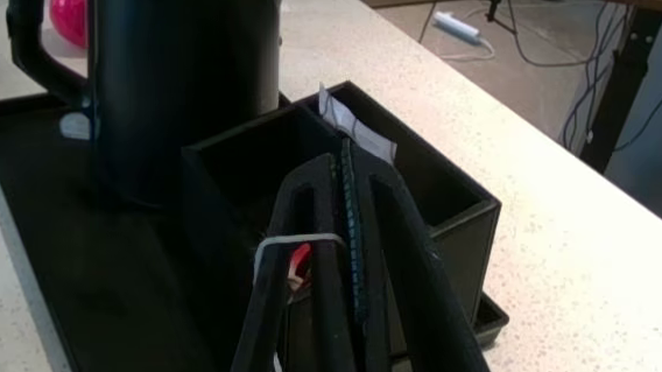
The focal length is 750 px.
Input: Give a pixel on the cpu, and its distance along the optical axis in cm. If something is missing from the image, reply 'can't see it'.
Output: can't see it
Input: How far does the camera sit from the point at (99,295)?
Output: 44.7 cm from the camera.
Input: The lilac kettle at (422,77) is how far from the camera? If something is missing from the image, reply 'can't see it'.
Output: can't see it
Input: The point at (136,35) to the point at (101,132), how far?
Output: Estimated: 8.9 cm.
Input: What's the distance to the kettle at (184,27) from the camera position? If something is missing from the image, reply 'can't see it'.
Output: The camera is 44.7 cm from the kettle at (184,27).
